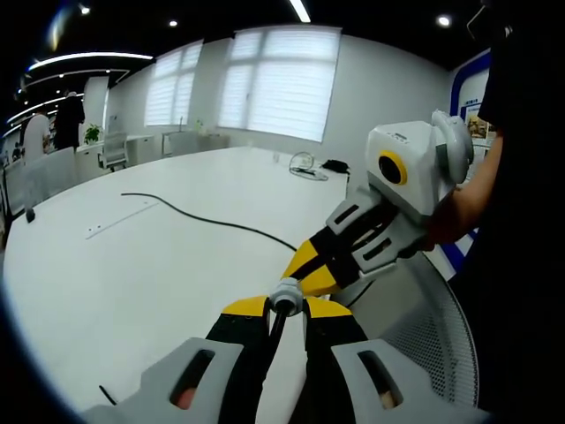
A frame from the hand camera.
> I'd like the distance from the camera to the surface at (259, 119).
~2.46 m
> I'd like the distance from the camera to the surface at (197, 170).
~0.91 m
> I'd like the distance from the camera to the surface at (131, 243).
~0.33 m
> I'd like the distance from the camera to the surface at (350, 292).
~0.32 m
